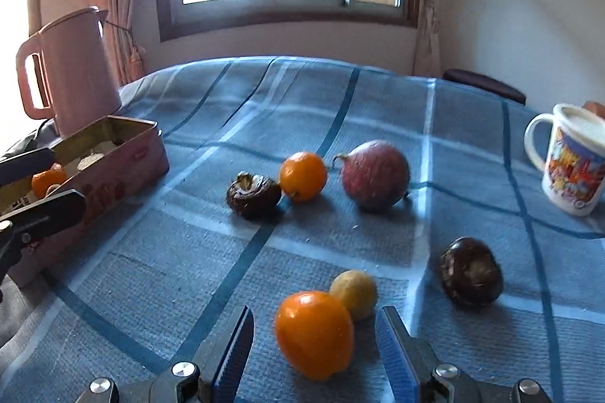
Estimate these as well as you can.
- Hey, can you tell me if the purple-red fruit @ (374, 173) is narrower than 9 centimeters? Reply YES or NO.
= YES
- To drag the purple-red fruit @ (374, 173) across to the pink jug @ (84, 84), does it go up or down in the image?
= up
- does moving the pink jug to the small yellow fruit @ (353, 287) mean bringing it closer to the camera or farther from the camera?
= closer
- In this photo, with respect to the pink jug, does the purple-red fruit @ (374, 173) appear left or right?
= right
